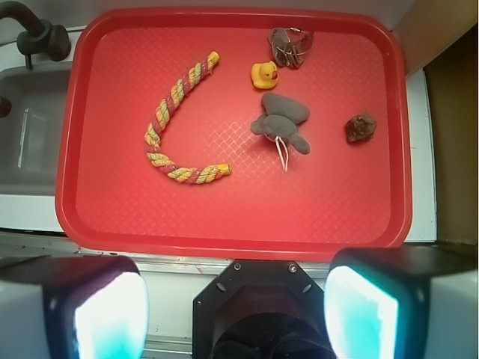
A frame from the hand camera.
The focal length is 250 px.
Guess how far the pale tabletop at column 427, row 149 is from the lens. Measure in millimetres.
The distance from the camera to the pale tabletop at column 427, row 149 is 291 mm.
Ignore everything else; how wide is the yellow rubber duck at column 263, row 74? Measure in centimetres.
Width-wise, the yellow rubber duck at column 263, row 74 comes in at 3 cm.
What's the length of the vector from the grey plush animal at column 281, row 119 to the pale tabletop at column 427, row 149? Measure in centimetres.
A string stretched from the grey plush animal at column 281, row 119 to the pale tabletop at column 427, row 149 would measure 20 cm.
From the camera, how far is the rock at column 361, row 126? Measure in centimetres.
From where the picture was taken, the rock at column 361, row 126 is about 27 cm away.
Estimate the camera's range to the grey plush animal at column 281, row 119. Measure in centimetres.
The camera is separated from the grey plush animal at column 281, row 119 by 26 cm.
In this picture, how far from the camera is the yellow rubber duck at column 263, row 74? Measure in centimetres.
The depth of the yellow rubber duck at column 263, row 74 is 28 cm.
